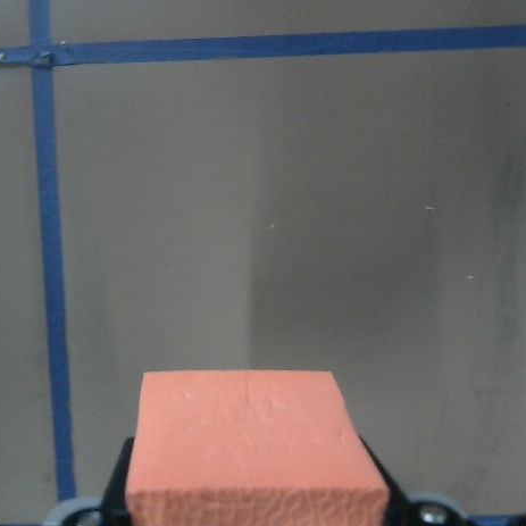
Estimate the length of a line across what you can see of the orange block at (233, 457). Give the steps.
True size ≈ 5.3 cm
Edges: (132, 457), (368, 457)
Size in the image = 368 − 132 = 236 px
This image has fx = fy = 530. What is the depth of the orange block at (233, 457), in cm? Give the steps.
Depth = focal length × true size ÷ size in the image = 530 × 5.3 ÷ 236 = 11.9 cm
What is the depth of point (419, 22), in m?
0.245
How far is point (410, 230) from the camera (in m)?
0.254
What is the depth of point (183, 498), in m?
0.111
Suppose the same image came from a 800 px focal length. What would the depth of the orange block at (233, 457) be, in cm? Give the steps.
Depth = focal length × true size ÷ size in the image = 800 × 5.3 ÷ 236 = 18.0 cm
